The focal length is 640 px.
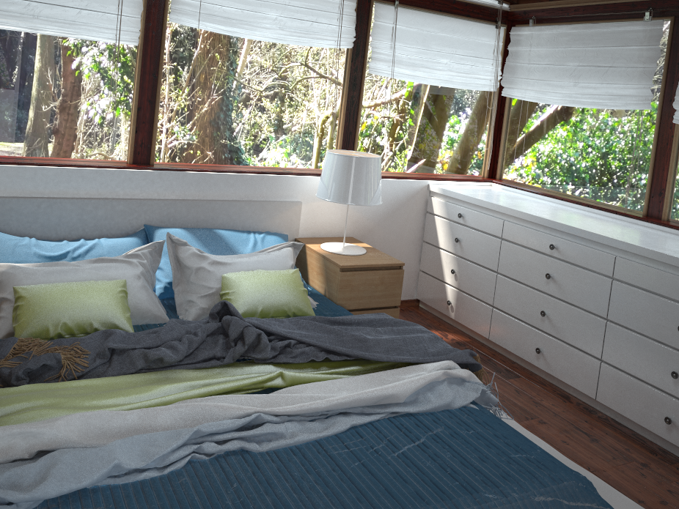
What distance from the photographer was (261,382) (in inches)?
98.3

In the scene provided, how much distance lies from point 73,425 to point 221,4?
8.16 ft

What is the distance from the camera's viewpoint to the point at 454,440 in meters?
2.39

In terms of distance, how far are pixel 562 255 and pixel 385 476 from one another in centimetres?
190

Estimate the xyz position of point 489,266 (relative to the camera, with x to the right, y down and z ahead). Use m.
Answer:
(0.92, 0.07, 4.04)

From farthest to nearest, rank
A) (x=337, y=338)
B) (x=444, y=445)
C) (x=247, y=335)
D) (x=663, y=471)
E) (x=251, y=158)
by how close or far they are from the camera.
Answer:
(x=251, y=158) > (x=663, y=471) > (x=337, y=338) > (x=247, y=335) > (x=444, y=445)

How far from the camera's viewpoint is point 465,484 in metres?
2.14

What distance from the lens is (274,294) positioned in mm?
3194

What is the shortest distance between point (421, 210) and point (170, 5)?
2.20 m

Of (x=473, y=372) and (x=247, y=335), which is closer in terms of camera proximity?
(x=247, y=335)

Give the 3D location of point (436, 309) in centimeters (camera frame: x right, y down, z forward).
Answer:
(66, 36, 452)

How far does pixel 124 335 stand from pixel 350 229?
6.60 ft

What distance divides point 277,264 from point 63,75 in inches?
60.5

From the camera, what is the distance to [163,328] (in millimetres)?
2613

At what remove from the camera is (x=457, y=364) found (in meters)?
2.78

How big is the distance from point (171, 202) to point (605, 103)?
2.72 metres

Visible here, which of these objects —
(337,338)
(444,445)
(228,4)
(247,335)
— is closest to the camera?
(444,445)

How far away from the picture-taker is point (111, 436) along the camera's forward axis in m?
2.08

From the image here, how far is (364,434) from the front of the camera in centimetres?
235

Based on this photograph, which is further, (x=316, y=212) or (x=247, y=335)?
(x=316, y=212)

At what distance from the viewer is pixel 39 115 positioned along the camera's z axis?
10.9ft

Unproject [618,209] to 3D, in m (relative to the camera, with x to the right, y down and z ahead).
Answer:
(1.74, -0.29, 4.04)

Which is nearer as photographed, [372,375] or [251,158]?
[372,375]
